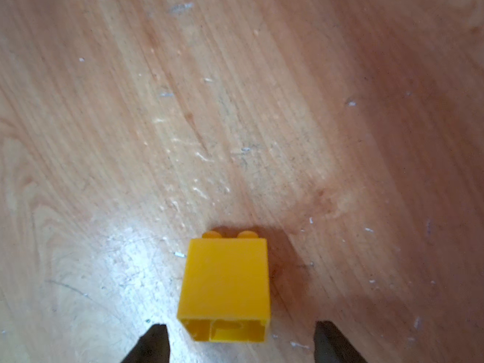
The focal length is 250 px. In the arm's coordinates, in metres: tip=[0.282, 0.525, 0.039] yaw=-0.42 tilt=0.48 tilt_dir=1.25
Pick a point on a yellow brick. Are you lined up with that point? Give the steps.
Yellow brick: pixel (224, 279)
Going straight down, the gripper lands at: (244, 313)
Offset right in the picture ≈ -0.007 m
Offset up in the picture ≈ 0.023 m
Picture right, in the arm's axes = (cos(yaw), sin(yaw)) = (cos(-0.42), sin(-0.42)) = (0.913, -0.408)
Picture up, in the arm's axes = (-sin(yaw), cos(yaw)) = (0.408, 0.913)
Move = offset right × picture right + offset up × picture up = -0.007 × (0.913, -0.408) + 0.023 × (0.408, 0.913) = (0.003, 0.024) m
Goal = tip + move = (0.282, 0.525) + (0.003, 0.024) = (0.285, 0.549) m
Distance to move = √(0.003² + 0.024²) = 0.024 m
Lined up (within 0.02 m)? 0.024 ≥ 0.02, so no
